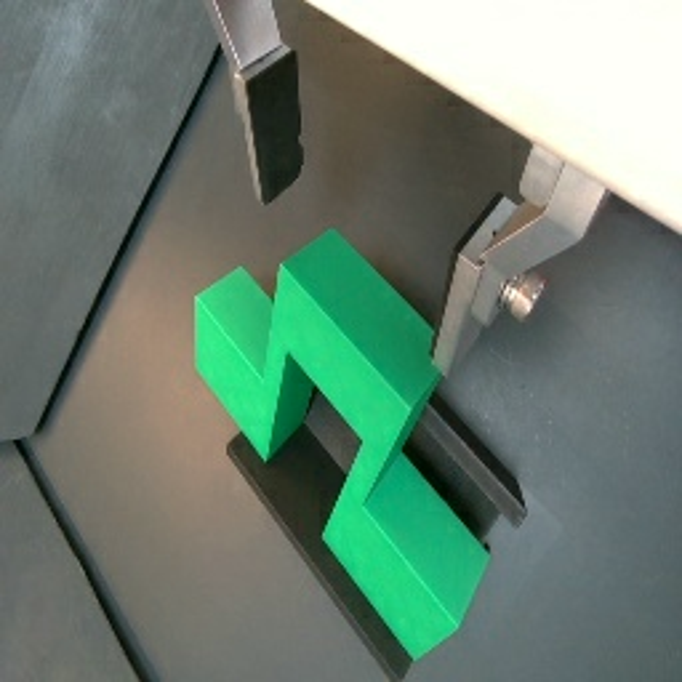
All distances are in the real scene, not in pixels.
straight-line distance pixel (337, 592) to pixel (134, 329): 20 cm
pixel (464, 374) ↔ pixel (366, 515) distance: 8 cm
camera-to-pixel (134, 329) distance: 29 cm
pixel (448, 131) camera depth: 22 cm
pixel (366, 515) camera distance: 17 cm
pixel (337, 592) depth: 20 cm
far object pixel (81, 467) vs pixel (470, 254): Pixel (81, 467)
